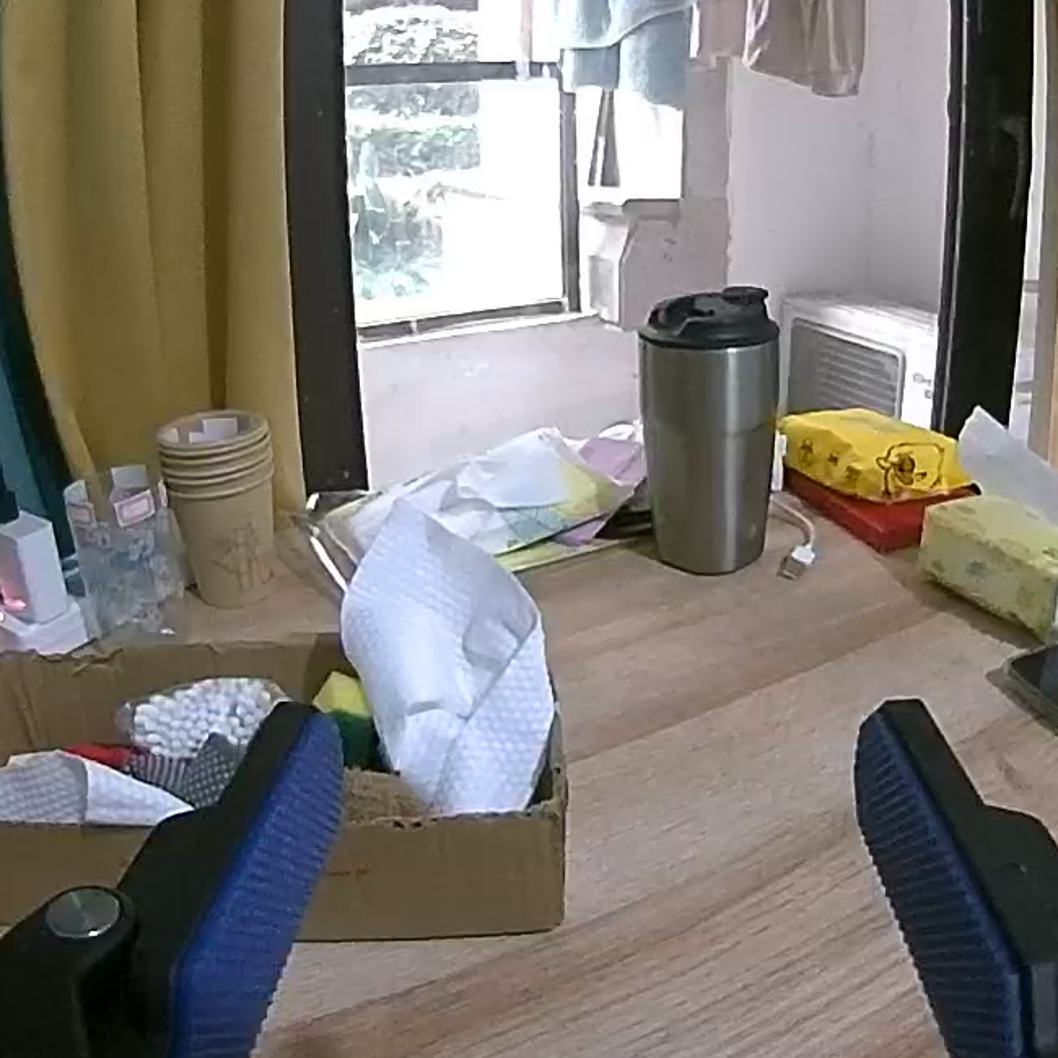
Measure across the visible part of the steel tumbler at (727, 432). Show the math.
True size ≈ 8.3 cm
Edges: (642, 432), (775, 432)
Size in pixels = 775 − 642 = 133 px
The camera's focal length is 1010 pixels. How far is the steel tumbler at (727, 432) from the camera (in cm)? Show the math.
Distance = focal length × true size / size in pixels = 1010 × 8.3 / 133 = 63.0 cm
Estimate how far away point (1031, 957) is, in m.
0.069
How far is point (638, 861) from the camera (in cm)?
39.2
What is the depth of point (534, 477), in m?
0.674
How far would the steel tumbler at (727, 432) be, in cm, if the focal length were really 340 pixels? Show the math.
Distance = focal length × true size / size in pixels = 340 × 8.3 / 133 = 21.2 cm
